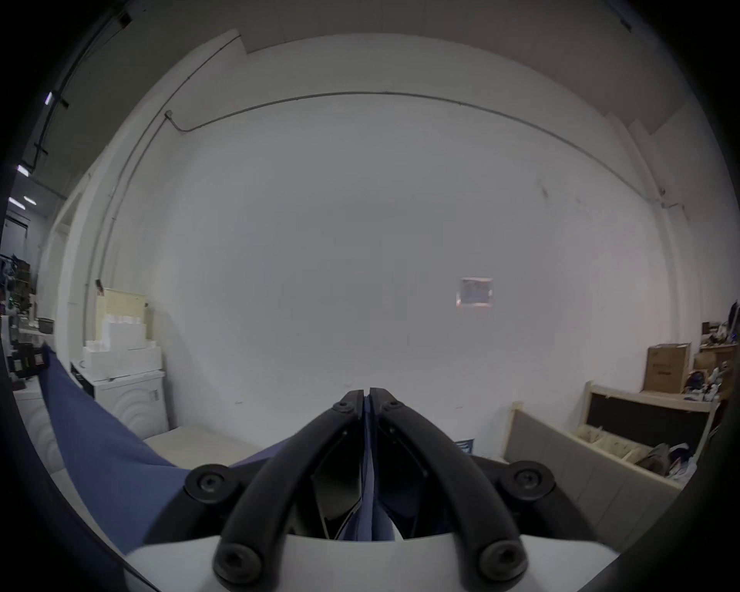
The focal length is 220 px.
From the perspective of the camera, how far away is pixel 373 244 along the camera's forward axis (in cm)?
116.6

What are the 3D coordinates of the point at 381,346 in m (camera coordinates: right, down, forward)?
(0.056, 0.254, 1.099)

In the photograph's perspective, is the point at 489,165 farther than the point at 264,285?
Yes

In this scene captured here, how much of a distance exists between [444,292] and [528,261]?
0.65m

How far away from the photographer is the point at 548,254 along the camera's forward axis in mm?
1172

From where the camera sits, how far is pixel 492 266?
115.6 centimetres

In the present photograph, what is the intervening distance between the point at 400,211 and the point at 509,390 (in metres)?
1.24

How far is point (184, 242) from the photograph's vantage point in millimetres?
1188

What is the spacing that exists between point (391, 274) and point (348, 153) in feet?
2.84

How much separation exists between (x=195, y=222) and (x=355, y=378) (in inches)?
60.29

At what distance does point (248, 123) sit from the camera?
130.4 cm

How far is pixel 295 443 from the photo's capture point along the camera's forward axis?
60 mm

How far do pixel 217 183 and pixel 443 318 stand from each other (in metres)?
1.82

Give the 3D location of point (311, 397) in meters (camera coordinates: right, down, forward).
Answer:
(-0.313, 0.533, 1.059)

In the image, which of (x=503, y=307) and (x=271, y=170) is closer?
(x=503, y=307)

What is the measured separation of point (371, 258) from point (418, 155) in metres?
0.79

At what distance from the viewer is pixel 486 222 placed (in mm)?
1189

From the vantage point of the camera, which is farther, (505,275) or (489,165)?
(489,165)

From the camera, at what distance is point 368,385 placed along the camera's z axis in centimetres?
107.1

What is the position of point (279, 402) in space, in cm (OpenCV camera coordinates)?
(-50.1, 58.3, 105.2)

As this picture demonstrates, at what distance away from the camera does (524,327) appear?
1.11 metres
